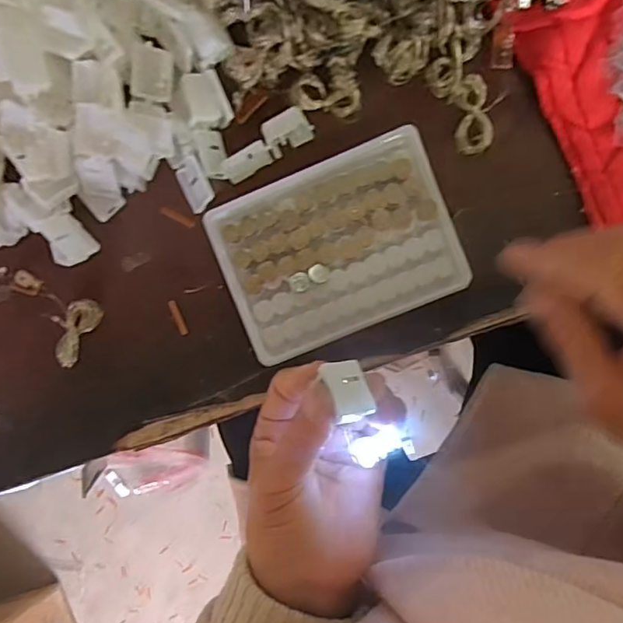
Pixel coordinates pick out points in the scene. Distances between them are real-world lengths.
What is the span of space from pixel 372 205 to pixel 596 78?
0.468 feet

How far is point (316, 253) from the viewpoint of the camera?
0.316 metres

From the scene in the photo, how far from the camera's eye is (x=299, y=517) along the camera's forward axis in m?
0.245

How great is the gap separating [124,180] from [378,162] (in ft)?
0.491

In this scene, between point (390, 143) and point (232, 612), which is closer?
point (232, 612)

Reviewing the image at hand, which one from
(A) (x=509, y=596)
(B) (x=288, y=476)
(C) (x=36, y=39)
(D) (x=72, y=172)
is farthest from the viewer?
(D) (x=72, y=172)

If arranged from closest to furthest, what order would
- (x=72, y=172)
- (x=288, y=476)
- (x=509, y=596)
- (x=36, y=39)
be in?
(x=509, y=596)
(x=288, y=476)
(x=36, y=39)
(x=72, y=172)

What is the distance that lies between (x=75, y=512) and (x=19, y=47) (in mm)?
1016

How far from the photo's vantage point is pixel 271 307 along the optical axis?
325mm

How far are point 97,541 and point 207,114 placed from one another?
3.305ft

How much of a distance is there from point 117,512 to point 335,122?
988 mm

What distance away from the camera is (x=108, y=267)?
35.3 centimetres

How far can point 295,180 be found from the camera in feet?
1.076

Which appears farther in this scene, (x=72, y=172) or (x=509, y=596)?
(x=72, y=172)

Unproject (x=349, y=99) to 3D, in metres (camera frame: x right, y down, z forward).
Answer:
(0.024, -0.121, 0.338)

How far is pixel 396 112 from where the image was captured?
339mm

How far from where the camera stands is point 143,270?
35.0cm

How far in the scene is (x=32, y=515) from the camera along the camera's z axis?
42.71 inches

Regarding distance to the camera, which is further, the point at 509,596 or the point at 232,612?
the point at 232,612

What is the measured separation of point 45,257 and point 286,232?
15.1 cm

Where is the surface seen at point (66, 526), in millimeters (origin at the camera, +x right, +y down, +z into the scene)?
(-495, 440, 1086)

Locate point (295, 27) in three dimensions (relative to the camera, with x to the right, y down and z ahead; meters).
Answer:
(-0.006, -0.143, 0.306)

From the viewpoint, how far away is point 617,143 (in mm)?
313
